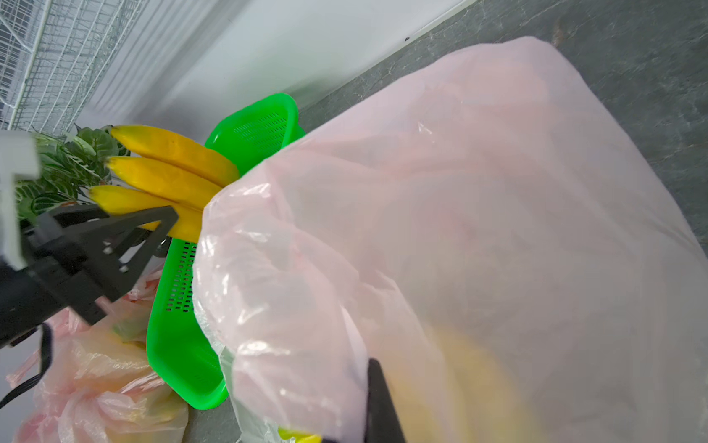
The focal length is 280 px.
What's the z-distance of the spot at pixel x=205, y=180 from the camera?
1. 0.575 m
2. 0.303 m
2
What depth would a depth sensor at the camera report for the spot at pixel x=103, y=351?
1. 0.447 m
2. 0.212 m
1
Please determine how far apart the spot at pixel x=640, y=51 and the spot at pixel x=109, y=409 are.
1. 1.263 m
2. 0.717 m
2
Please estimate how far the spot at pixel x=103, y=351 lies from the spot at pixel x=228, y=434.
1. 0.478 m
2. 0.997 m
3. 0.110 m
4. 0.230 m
4
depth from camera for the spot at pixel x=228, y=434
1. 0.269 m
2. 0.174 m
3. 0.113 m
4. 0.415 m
4
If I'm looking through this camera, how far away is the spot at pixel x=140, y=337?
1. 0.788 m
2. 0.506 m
2
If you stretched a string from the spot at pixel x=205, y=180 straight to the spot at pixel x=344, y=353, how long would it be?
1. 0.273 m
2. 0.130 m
1
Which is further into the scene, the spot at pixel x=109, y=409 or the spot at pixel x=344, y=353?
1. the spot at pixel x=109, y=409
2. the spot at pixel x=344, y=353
1
